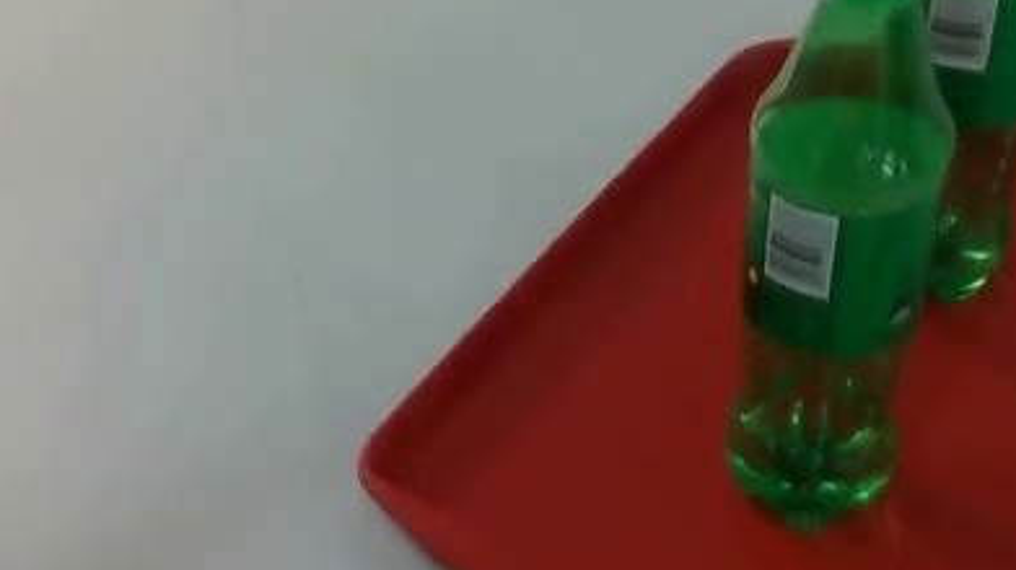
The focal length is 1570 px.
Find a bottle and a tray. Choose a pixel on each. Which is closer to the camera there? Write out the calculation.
Bottle: pixel (851, 128), depth ≈ 47.1 cm
Tray: pixel (550, 465), depth ≈ 60.8 cm
Comparison: 47.1 < 60.8
Closer to the camera: bottle
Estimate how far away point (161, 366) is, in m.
0.653
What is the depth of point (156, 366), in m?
0.653
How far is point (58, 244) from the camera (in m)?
0.712
